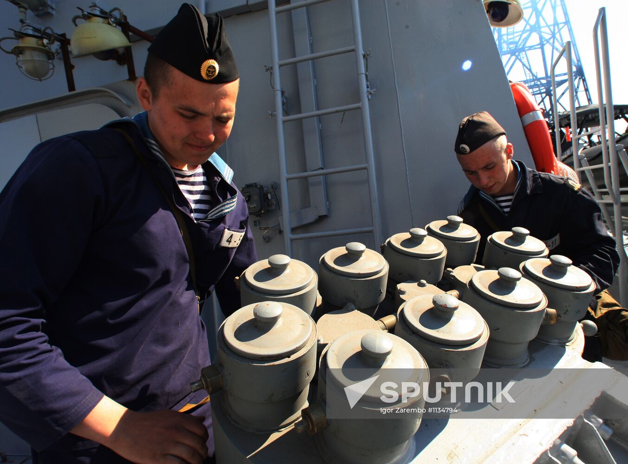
Relative to the camera, the brown leather strap located at [174, 211] sits at a depth of 0.943 m.
Ranking the spot at pixel [178, 382] and the sailor in navy uniform located at [530, 202] by depth, the farther comes out as the sailor in navy uniform located at [530, 202].
From where the picture was taken, the canister lid located at [372, 361] is about 0.712 m away.
In this image, the depth of the gray canister with lid located at [266, 364] is roughly 0.721 m.
Measured from the camera, the black pilotka cap located at [197, 46] is 0.869 m away.
The range from the camera to the bulkhead lamp located at [98, 35] is 2.088 m.
In camera coordinates, the spot at pixel [134, 57] has a depth of 2.502 m.
